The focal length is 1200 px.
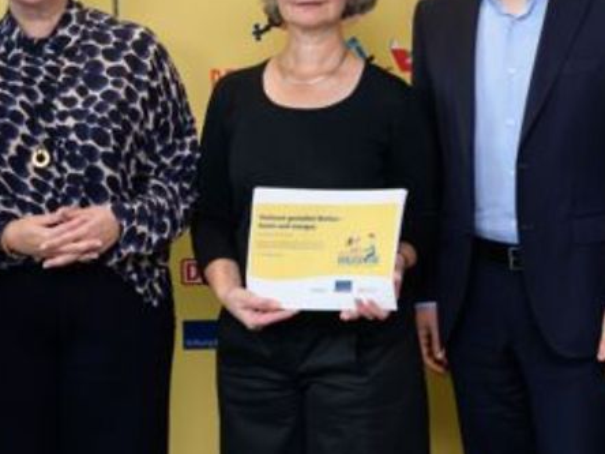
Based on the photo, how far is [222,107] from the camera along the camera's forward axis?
250 cm

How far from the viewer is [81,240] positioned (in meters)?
2.34

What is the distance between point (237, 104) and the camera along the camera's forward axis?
2479 mm

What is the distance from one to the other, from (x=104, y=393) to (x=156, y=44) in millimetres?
732

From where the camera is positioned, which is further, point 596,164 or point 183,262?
point 183,262

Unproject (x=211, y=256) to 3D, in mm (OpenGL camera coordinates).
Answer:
(-188, -62, -2507)

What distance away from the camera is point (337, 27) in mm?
2482

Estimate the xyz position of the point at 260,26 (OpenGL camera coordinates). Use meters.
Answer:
(-0.11, 0.51, -3.02)

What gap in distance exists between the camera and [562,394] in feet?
7.98

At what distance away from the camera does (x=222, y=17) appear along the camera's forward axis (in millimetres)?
3068

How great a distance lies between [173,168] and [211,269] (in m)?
0.23

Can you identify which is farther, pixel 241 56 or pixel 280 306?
pixel 241 56

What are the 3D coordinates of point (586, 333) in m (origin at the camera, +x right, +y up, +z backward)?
(0.57, -0.21, -2.40)

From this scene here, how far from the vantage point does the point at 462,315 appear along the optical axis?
252cm

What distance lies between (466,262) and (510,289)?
105mm

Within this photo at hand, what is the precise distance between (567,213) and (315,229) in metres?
0.50

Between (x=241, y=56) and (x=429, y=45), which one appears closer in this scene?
(x=429, y=45)

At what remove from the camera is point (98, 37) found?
8.08 feet

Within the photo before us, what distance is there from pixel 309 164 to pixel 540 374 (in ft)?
2.08

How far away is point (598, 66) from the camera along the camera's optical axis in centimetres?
237

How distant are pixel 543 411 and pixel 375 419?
0.35m
